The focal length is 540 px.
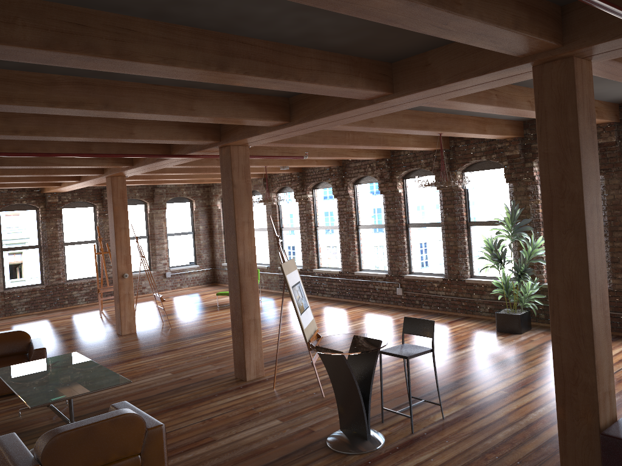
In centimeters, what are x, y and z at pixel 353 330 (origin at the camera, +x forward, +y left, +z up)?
(942, -75, -215)

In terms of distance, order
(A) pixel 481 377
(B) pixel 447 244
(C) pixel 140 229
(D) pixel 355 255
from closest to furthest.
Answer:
(A) pixel 481 377, (B) pixel 447 244, (D) pixel 355 255, (C) pixel 140 229

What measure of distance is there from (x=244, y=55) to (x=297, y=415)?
3842 mm

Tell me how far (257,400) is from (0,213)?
1046cm

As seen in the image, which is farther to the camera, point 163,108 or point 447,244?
point 447,244

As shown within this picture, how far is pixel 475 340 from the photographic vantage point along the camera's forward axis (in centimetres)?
822

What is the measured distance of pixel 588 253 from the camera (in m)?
3.61

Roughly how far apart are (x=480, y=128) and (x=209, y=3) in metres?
5.89

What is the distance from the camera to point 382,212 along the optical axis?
462 inches

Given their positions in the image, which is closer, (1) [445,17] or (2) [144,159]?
(1) [445,17]

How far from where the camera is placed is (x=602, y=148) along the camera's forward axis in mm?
7874

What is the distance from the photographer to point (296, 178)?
13319mm

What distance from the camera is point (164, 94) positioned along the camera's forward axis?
486 centimetres

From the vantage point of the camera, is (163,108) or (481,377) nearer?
(163,108)

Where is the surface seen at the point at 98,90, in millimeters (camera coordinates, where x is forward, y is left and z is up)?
(4485, 1775, 980)

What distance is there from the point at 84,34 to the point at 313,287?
1086cm

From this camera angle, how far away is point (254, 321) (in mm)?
7095

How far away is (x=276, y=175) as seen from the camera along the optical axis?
46.7 ft

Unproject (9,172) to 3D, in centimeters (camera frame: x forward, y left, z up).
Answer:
(927, 519, 62)

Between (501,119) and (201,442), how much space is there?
6364 mm

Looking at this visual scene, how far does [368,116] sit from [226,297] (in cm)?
976

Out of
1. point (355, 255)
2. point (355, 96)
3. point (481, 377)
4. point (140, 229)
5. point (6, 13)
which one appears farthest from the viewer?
point (140, 229)

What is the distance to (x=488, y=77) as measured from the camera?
4.08 m
